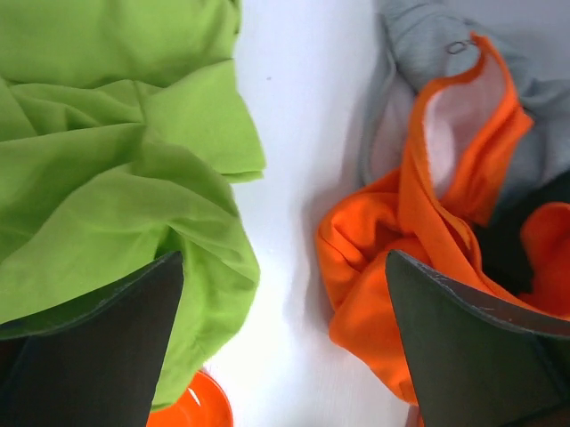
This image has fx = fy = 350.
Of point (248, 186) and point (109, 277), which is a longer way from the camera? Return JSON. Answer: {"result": "point (248, 186)"}
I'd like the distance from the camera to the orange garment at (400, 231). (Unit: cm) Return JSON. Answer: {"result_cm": 39.7}
